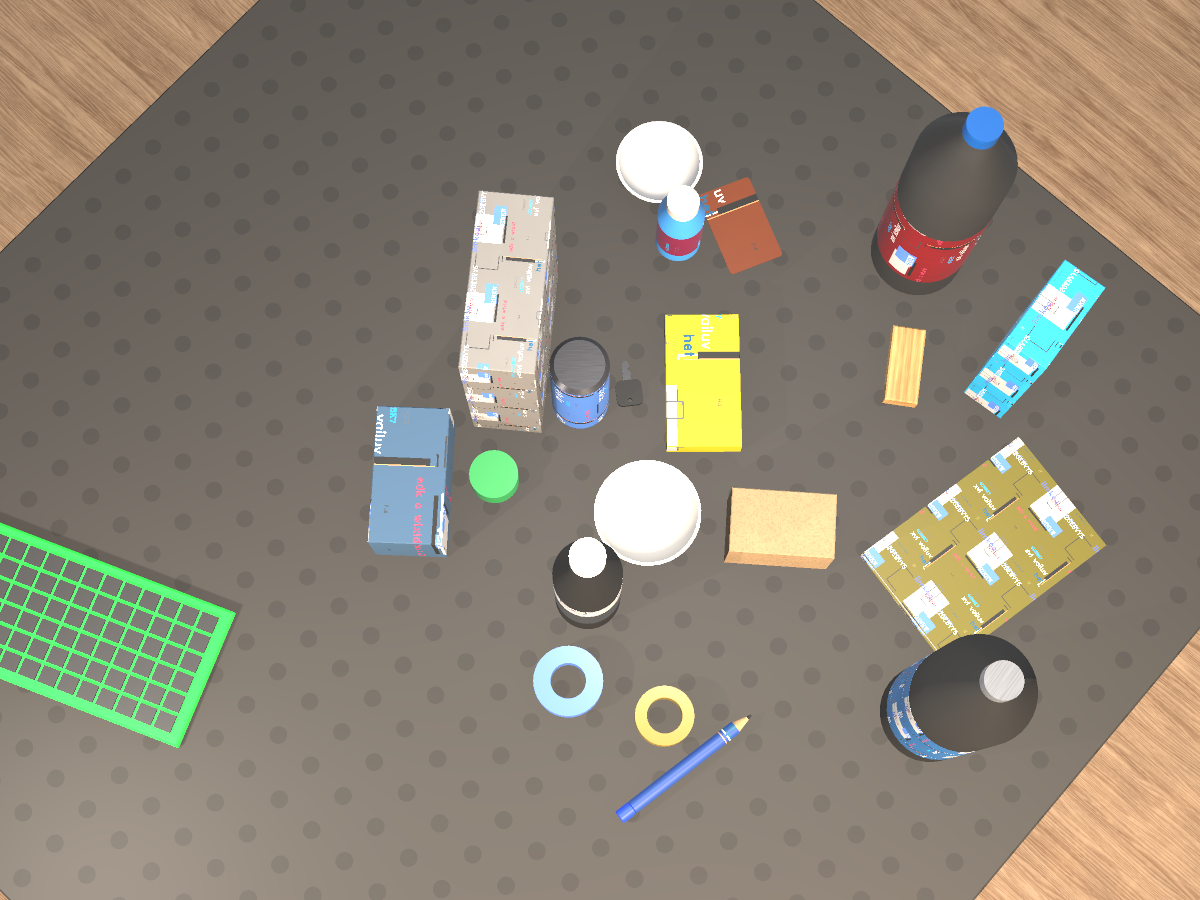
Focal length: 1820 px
When the bowl seen at x=658, y=160 and pixel x=1115, y=239 are compared by camera distance, the farther is pixel x=1115, y=239.
The distance between the lens and the card seen at x=740, y=225 is 1.75 meters.
From the viewpoint, pixel x=90, y=145 is farther than the bottle seen at x=680, y=224 by approximately 1.09 meters.
Seen from the camera, pixel x=644, y=159 lies at a depth of 1.76 meters.
A string stretched from the bowl seen at x=658, y=160 to the bottle seen at x=680, y=224 would measure 0.13 meters.
From the viewpoint of this photo, pixel x=1193, y=46 is 2.79 meters away.
The real-world distance between pixel x=644, y=795 and the card seen at x=740, y=225 is approximately 0.55 meters.
